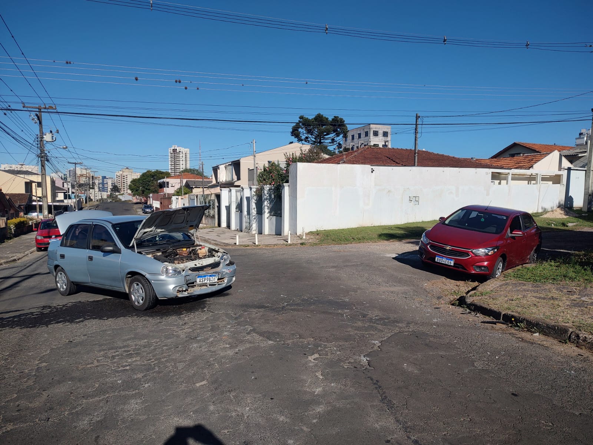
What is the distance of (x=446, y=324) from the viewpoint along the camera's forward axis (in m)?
6.33

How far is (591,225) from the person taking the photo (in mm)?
20828

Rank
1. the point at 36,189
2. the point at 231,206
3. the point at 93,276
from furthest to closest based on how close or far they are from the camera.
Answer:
the point at 36,189 → the point at 231,206 → the point at 93,276

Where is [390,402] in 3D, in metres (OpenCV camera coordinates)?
(0.90, 1.73, 3.88)

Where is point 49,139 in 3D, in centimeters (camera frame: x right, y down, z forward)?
(-2042, -685, 3338)

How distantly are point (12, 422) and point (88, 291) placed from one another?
5654 millimetres

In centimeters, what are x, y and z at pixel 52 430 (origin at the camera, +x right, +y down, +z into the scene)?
(-211, 180, 348)

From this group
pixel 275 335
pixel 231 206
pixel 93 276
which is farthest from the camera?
pixel 231 206

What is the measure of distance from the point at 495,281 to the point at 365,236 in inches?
378

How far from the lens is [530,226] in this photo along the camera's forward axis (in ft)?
34.6

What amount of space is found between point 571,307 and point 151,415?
6410 millimetres

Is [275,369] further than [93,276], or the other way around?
[93,276]

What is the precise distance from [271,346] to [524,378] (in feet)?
9.62

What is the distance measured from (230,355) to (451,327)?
3.39 m

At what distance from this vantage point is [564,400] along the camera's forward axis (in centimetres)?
393

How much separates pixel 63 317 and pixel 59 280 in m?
2.13

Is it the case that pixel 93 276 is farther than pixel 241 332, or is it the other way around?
pixel 93 276

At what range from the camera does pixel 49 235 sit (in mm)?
19734

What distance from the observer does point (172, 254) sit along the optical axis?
7660 millimetres

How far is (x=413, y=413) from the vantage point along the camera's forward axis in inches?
145

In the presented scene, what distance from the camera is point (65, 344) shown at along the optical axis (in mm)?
5535

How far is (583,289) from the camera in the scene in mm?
7512
